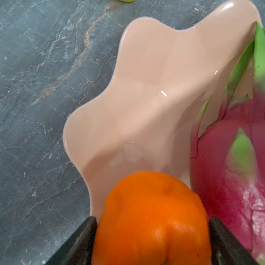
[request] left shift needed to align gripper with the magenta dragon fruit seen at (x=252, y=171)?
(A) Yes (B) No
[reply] B
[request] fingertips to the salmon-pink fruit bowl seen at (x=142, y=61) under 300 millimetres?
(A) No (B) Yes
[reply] B
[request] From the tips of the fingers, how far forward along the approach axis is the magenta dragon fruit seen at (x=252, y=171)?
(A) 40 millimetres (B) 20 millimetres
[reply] B
